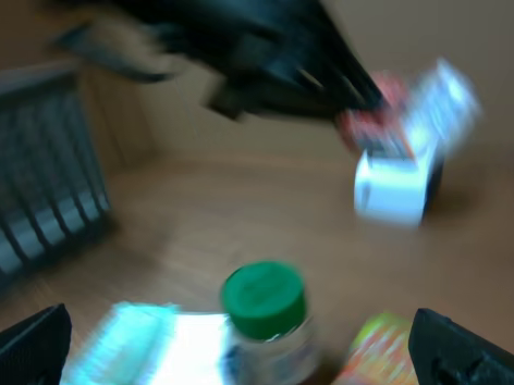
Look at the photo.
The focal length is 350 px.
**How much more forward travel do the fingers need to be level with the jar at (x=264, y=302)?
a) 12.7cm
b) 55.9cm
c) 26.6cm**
a)

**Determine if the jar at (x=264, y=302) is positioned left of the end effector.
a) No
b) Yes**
a)

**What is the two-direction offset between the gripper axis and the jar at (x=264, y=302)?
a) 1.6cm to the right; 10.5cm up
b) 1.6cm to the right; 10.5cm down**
b)

